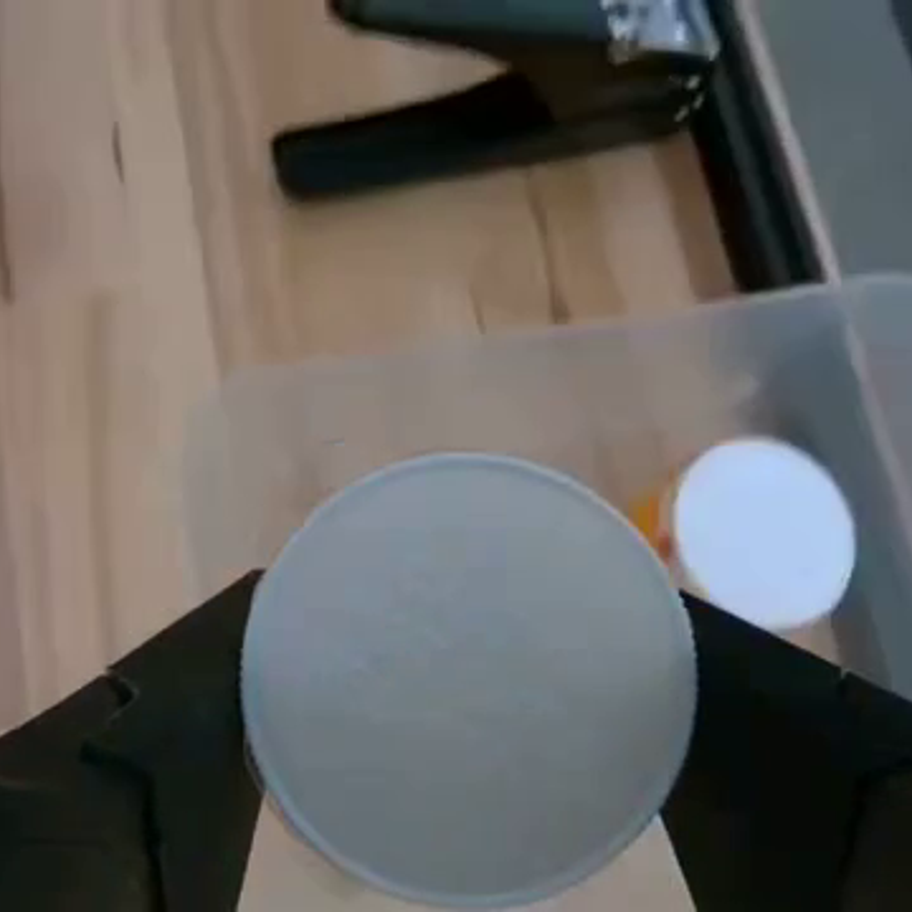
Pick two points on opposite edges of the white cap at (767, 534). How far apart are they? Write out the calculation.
Physical size ≈ 4.4 cm
Opposite edges: (672, 534), (855, 534)
Size in pixels = 855 - 672 = 183 px
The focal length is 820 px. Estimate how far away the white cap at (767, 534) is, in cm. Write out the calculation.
Depth = focal length * physical size / size in pixels = 820 * 4.4 / 183 = 19.7 cm
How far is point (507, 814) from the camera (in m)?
0.081
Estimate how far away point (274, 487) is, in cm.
25.1
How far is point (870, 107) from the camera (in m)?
1.340
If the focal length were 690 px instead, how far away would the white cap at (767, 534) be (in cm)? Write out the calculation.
Depth = focal length * physical size / size in pixels = 690 * 4.4 / 183 = 16.6 cm
